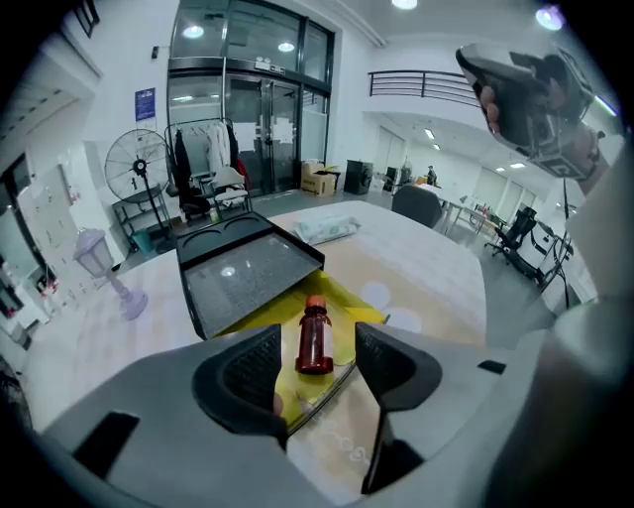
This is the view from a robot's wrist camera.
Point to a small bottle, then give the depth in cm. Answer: <314, 347>, 17 cm
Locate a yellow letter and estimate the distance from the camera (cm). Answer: not in the image
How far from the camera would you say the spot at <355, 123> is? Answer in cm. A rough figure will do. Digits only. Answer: 373
